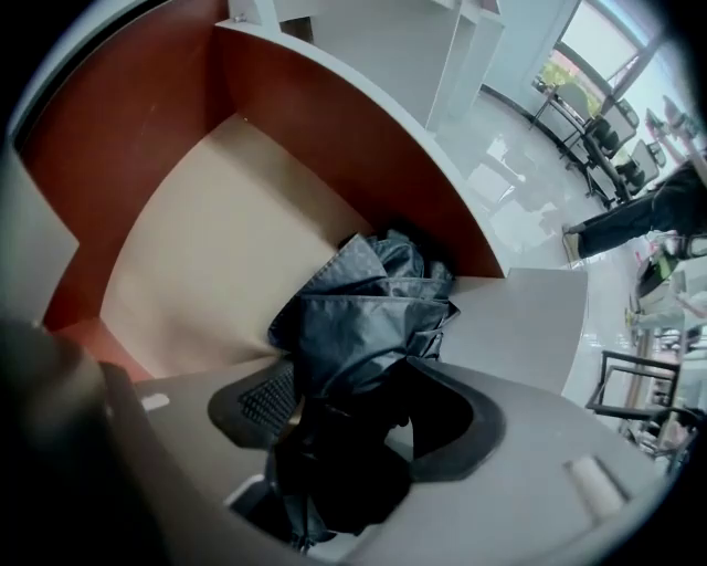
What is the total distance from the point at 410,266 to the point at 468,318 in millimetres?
63

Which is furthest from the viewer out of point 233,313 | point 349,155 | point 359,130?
point 233,313

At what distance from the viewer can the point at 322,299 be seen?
9.2 cm

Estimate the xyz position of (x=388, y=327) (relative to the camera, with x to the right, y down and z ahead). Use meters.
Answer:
(0.019, 0.029, 0.093)

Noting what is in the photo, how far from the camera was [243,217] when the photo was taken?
0.127 m

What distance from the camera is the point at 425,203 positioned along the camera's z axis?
98mm

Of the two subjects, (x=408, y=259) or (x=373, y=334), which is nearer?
(x=373, y=334)

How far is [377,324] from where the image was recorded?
0.091m

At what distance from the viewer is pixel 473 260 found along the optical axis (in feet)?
0.357

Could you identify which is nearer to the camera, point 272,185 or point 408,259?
point 408,259

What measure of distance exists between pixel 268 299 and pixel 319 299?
0.075 meters

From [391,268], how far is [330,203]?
0.091m

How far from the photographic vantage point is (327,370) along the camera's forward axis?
0.086 meters

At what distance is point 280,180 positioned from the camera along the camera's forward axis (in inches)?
5.30

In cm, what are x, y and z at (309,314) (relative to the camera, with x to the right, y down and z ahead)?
(-2.6, 2.1, 9.1)

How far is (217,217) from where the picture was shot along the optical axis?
0.118 metres

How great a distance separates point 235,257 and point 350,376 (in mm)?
132

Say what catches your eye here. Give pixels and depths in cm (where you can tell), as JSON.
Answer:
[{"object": "folded dark umbrella", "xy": [370, 305], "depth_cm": 9.1}, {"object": "open drawer", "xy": [187, 220]}]
